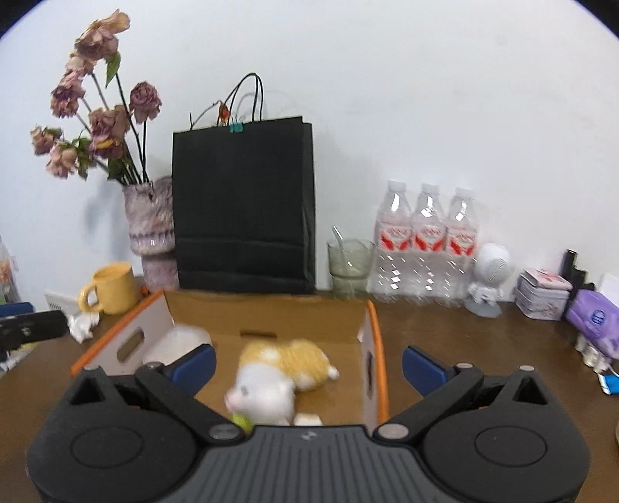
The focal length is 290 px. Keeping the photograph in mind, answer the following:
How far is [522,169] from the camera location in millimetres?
417

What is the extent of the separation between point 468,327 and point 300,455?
19.03 inches

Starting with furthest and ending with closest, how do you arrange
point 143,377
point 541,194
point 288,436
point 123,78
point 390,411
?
point 123,78 > point 541,194 > point 390,411 > point 143,377 > point 288,436

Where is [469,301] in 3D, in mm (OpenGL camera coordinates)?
(314, -46, -504)

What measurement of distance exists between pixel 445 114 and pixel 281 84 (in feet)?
1.01

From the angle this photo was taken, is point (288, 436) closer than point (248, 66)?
Yes

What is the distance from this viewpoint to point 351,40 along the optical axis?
15.38 inches

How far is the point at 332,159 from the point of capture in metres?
0.50

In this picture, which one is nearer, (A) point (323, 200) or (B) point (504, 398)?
(B) point (504, 398)

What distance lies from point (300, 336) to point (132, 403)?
0.35 meters

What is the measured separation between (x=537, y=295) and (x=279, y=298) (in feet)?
1.60

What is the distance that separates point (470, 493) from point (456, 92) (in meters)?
0.57

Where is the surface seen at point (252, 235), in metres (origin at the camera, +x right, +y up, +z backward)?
(-0.094, 0.071, -0.464)

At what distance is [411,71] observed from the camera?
39.7cm

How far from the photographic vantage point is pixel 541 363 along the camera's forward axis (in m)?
0.33

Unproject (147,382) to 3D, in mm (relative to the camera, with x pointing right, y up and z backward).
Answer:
(-49, -31, -73)

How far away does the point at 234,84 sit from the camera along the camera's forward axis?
0.46 metres

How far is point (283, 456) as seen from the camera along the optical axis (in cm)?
4.8

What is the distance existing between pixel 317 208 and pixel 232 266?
0.633 ft

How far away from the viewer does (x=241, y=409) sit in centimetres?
23.1

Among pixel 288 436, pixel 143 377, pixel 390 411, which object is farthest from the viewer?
pixel 390 411

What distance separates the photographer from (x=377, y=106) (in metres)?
0.44

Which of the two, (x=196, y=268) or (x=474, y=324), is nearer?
(x=474, y=324)
